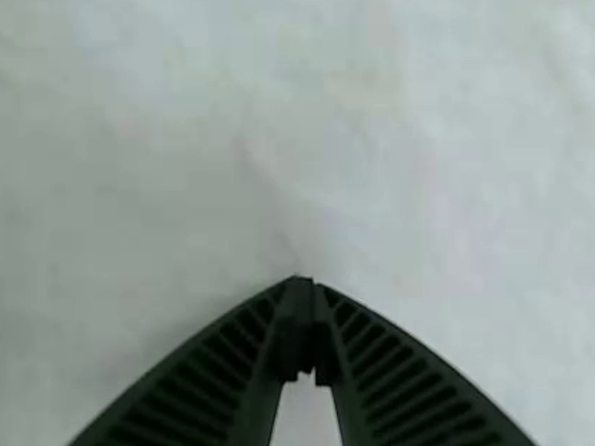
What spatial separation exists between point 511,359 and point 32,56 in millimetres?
111

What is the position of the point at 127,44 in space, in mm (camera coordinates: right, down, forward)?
(-31, -33, 121)

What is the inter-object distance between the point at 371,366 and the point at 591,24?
0.08 meters

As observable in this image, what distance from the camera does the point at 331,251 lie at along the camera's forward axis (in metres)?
0.13

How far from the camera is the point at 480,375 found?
0.439 feet

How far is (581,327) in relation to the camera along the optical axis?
0.425 feet

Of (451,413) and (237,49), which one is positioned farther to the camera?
(237,49)

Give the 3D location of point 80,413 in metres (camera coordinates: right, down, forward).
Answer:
(-0.044, 0.039, 0.136)

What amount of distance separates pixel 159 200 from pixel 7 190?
29 millimetres

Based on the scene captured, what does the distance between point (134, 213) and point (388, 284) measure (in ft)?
0.17

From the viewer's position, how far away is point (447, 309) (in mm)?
129

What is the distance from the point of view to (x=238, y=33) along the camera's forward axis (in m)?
0.12

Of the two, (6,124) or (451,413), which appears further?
(6,124)

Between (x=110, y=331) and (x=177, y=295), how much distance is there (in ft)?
0.05

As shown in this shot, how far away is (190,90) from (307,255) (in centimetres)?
3.9

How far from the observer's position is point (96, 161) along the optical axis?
0.413ft

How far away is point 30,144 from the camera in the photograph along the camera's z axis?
0.13m

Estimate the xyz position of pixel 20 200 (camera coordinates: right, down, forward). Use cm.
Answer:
(-5.3, -0.4, 12.8)

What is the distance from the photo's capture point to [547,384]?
0.433 ft

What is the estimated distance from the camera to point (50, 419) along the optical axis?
0.444 ft
